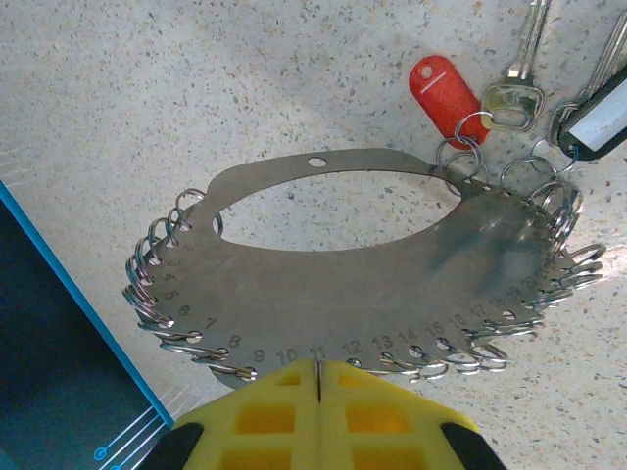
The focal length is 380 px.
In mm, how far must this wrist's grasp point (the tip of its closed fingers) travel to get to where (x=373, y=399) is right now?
25

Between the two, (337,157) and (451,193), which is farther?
(337,157)

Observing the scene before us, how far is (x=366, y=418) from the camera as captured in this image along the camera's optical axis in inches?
2.81

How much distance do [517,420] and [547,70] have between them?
0.690 ft

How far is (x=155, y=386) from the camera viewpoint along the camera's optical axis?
0.57 meters

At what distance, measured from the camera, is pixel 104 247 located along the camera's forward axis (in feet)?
1.49

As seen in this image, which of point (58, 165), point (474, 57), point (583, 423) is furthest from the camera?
point (58, 165)

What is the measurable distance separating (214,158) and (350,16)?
0.470 feet

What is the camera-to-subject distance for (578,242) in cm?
18.0

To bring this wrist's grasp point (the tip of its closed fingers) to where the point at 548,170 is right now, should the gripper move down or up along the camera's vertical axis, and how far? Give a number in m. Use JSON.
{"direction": "up", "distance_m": 0.066}

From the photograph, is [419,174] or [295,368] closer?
[295,368]

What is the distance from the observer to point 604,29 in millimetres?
144

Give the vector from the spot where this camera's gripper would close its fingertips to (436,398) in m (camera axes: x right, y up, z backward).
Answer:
(0.086, -0.080, -0.182)

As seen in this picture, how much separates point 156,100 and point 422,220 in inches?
8.65

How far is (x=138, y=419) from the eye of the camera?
63.3 centimetres

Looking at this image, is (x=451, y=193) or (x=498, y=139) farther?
(x=451, y=193)

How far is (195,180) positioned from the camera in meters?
0.31

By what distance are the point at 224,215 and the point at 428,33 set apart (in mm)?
198

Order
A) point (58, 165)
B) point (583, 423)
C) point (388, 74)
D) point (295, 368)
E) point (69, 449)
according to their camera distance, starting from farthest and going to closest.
point (69, 449)
point (58, 165)
point (583, 423)
point (388, 74)
point (295, 368)

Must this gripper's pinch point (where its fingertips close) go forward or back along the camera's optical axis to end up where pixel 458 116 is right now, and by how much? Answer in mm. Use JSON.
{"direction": "forward", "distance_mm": 90}

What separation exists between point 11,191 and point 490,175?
0.62 meters

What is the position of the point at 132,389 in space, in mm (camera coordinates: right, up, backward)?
(-307, -253, -641)

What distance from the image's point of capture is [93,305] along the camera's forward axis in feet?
1.84

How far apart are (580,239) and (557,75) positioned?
76mm

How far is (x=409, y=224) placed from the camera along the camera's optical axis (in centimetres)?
22.4

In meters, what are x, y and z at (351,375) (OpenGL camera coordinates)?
(0.008, -0.029, -0.082)

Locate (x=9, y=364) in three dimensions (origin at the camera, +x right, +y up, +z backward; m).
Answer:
(-0.438, -0.180, -0.544)
